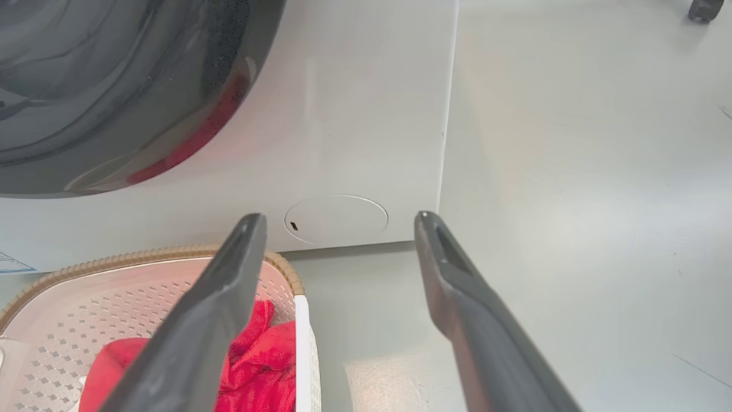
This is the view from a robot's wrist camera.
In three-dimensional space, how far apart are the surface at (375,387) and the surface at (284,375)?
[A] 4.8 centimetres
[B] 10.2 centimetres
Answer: [B]
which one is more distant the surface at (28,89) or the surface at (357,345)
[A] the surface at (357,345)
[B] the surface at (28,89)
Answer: [A]
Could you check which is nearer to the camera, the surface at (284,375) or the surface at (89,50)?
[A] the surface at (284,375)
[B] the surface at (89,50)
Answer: [B]
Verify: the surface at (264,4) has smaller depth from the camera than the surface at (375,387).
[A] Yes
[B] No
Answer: [A]
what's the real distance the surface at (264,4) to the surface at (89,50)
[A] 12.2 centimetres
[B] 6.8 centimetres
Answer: [A]
